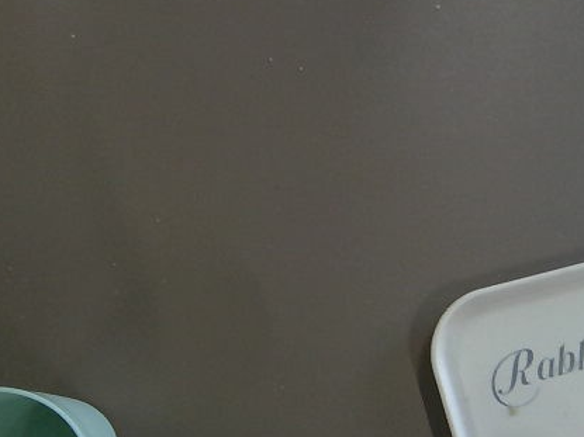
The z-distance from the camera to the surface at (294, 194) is 14 inches.
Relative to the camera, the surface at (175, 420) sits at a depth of 13 inches.
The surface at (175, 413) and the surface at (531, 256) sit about 8 inches from each other.
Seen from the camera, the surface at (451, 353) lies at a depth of 13 inches.
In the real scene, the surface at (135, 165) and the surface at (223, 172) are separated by 2 inches, point to point.
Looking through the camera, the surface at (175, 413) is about 13 inches away.
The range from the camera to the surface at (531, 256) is 14 inches.
